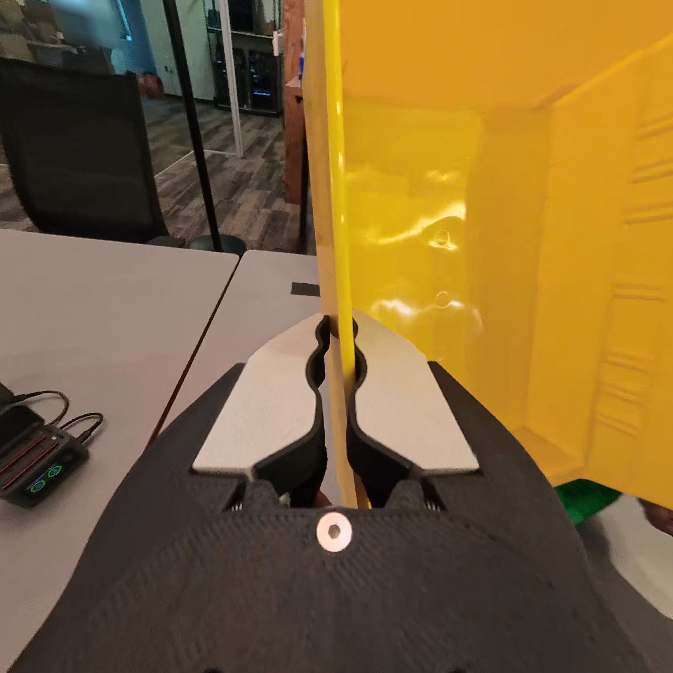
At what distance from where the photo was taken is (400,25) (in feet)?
0.469

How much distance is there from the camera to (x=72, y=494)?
1.114 feet

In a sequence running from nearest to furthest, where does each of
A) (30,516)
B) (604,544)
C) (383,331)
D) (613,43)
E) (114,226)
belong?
(383,331) < (613,43) < (30,516) < (604,544) < (114,226)

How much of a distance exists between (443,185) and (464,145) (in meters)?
0.029

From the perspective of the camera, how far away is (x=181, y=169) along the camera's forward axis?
9.951 feet

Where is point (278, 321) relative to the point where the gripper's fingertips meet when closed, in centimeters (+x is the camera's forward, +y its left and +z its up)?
(44.1, 12.0, 2.1)

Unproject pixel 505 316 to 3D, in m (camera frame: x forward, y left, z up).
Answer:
(0.220, -0.131, 0.016)

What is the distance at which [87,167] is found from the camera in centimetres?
88.3

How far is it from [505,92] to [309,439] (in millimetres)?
240

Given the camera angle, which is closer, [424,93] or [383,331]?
[383,331]

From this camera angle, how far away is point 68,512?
0.327m

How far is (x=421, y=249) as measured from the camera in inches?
7.64

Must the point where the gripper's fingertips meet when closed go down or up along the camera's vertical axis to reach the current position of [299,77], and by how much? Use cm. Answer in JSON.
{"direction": "up", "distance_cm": 137.0}

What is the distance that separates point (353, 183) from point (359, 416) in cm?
15.3

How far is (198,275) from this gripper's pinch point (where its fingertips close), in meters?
0.633

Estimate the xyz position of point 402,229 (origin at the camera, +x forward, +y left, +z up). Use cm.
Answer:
(18.9, -4.4, 7.2)

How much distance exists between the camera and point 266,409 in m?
0.077

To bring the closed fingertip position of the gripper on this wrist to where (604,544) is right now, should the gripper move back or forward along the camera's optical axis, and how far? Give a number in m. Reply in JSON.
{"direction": "forward", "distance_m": 0.214}

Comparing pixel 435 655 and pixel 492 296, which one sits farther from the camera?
pixel 492 296

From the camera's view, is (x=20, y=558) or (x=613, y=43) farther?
(x=20, y=558)

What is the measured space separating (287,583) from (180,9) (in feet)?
22.114

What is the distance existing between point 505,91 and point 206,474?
0.848 ft

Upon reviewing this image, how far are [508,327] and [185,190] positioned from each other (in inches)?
126.47

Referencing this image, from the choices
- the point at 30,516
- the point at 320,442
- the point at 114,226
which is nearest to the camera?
the point at 320,442

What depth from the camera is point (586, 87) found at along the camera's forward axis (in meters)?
0.178

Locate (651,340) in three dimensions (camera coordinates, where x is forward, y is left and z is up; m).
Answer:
(0.174, -0.195, -0.002)

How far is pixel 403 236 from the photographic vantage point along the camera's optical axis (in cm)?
18.9
